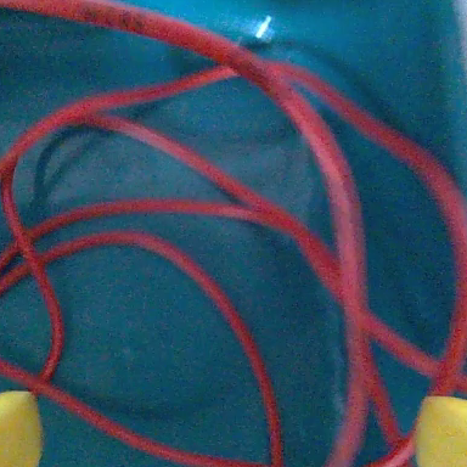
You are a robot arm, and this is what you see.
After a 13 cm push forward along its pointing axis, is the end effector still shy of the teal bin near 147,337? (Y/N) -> N
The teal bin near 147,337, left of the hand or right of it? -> The answer is left.
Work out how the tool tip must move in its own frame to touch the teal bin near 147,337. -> It's 2.6 cm to the left, 2.2 cm down and 5.6 cm forward in the gripper's frame.
